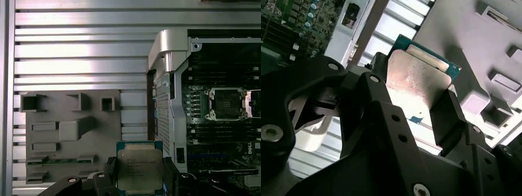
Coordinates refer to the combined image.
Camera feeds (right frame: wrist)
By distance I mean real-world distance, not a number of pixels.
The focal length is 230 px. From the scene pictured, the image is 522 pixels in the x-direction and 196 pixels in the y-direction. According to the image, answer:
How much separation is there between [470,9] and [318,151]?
414 mm

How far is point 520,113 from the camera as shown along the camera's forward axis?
43.0 cm

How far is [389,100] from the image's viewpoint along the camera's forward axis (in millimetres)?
104

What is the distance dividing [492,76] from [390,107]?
1.069ft

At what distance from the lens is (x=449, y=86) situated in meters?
0.152

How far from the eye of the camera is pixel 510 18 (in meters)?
0.329

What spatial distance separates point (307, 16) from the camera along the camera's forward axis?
1.086ft

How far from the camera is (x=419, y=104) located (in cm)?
15.8

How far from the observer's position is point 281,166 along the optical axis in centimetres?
6.8

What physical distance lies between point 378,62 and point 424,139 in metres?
0.362

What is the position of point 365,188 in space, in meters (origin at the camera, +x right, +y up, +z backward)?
(-0.008, -0.027, -0.068)

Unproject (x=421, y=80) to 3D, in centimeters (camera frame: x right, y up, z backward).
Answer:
(2.0, 1.1, -14.9)

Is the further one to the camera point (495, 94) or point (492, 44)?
point (495, 94)

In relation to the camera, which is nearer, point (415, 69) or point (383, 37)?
point (415, 69)

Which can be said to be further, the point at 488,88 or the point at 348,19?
the point at 488,88

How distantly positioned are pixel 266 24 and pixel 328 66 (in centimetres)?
29.4

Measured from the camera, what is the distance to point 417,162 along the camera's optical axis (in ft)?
0.244
